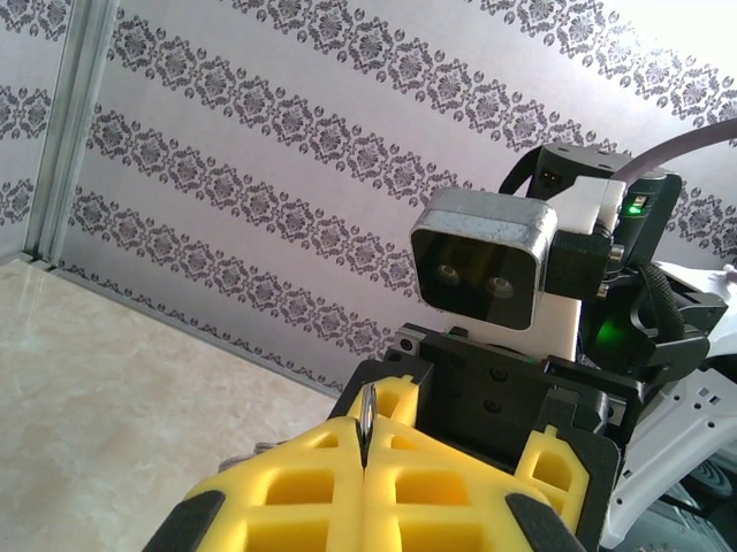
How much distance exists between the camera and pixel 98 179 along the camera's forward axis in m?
0.696

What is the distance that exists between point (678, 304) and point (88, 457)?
0.512 meters

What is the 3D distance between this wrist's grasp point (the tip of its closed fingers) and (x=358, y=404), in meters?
0.069

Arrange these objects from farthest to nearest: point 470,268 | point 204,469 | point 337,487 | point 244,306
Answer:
point 244,306 > point 204,469 > point 470,268 > point 337,487

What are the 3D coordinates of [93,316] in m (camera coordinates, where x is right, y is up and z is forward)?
(-0.366, -0.051, 0.616)

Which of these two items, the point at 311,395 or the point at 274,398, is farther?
the point at 311,395

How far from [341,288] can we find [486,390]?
22.12 inches

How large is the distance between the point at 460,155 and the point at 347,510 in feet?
2.100

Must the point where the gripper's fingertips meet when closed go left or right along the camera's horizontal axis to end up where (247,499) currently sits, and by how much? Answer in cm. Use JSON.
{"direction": "left", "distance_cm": 1.7}

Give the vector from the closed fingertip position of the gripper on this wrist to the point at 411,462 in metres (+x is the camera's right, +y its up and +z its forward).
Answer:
(0.007, 0.005, -0.021)

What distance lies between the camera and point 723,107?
1.983ft

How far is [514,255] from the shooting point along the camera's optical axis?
0.445ft

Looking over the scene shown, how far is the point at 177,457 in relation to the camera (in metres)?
0.485

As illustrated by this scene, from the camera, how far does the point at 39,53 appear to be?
0.571 m

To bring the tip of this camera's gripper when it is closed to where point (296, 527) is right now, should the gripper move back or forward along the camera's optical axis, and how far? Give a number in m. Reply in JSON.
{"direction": "back", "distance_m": 0.035}

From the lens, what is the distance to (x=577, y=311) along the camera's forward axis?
0.515 feet

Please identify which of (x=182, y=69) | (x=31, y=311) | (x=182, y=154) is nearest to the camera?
(x=31, y=311)

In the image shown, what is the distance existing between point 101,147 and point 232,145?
0.202 metres

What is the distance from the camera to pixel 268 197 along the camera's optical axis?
2.259 ft

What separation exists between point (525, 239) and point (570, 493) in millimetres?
76

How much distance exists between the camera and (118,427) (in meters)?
0.484

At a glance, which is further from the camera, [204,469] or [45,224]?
[45,224]

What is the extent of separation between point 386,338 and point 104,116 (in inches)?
21.64

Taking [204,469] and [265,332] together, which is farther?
[265,332]

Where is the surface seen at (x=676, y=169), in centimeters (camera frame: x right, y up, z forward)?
(45.0, 15.7, 63.8)

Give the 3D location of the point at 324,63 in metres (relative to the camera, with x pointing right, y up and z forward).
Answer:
(-0.050, 0.296, 0.617)

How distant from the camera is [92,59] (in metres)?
0.621
